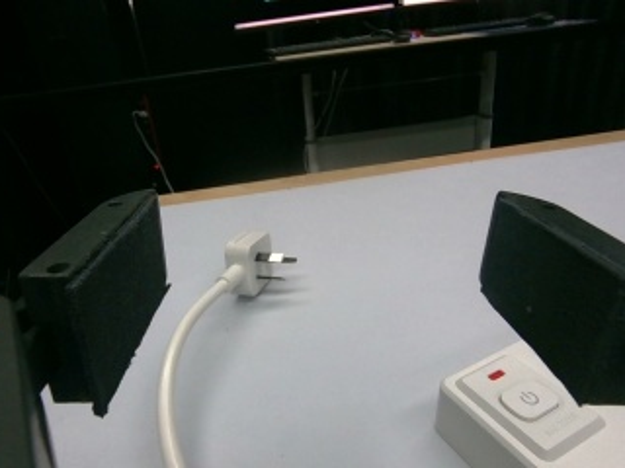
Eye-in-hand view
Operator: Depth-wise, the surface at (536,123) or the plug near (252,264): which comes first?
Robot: The plug near (252,264) is the nearer one.
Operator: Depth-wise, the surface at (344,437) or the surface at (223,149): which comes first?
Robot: The surface at (344,437) is the nearer one.
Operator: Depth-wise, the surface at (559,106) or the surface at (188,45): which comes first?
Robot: The surface at (188,45) is the nearer one.
